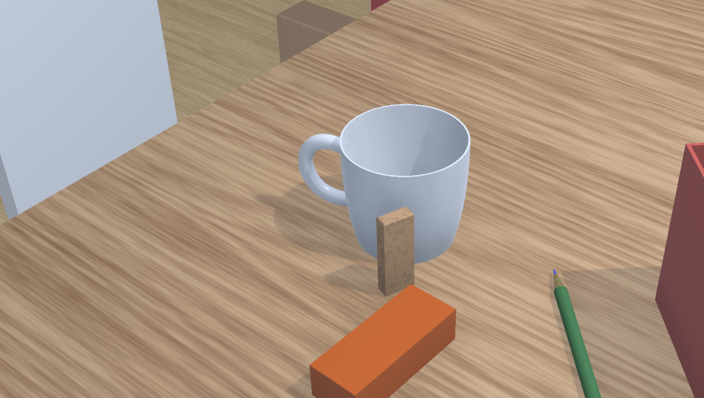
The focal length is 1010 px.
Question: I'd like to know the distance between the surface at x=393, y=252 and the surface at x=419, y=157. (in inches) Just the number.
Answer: 3.9

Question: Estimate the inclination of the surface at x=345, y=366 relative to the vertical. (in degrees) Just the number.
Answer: 90

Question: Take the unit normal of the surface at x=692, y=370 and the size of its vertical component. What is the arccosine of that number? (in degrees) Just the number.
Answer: 90

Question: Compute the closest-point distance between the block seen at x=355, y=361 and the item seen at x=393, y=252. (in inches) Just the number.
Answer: 0.8

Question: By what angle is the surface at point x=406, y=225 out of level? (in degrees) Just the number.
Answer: 90

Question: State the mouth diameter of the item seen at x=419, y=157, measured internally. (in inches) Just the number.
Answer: 3.1

